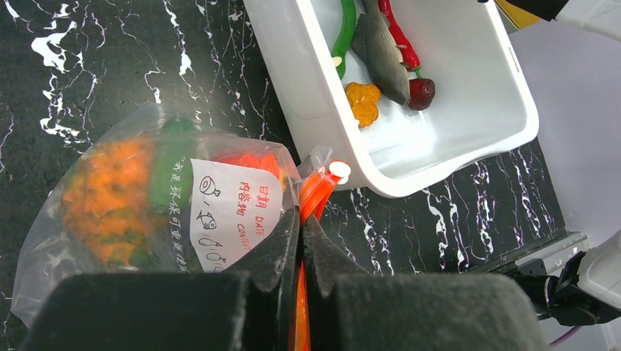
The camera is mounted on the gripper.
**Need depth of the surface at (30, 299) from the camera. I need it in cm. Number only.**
26.0

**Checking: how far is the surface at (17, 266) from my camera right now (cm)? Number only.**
26.2

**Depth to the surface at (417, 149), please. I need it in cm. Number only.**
50.0

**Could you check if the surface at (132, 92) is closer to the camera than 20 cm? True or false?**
false

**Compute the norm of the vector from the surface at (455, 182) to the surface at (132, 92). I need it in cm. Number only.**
49.2

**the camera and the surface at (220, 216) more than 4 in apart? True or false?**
true

